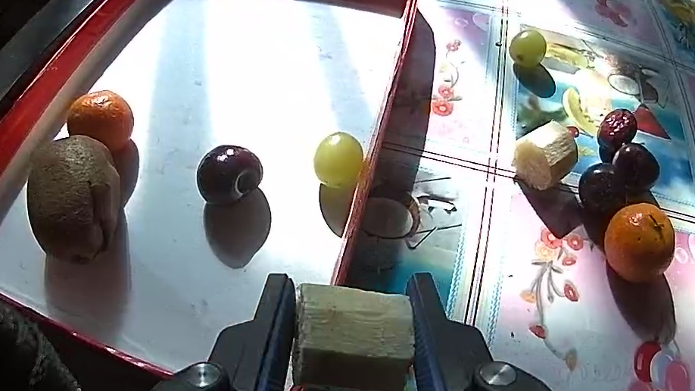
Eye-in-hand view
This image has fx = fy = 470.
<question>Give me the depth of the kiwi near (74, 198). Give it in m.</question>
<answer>Looks like 0.169 m.</answer>
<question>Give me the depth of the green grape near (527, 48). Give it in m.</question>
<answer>Looks like 0.269 m.</answer>
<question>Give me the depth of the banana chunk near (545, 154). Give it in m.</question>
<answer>Looks like 0.207 m.</answer>
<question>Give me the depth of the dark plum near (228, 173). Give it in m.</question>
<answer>Looks like 0.197 m.</answer>
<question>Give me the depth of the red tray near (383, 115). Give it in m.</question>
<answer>Looks like 0.212 m.</answer>
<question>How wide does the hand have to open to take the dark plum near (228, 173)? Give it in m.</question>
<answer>Somewhere near 0.030 m.</answer>
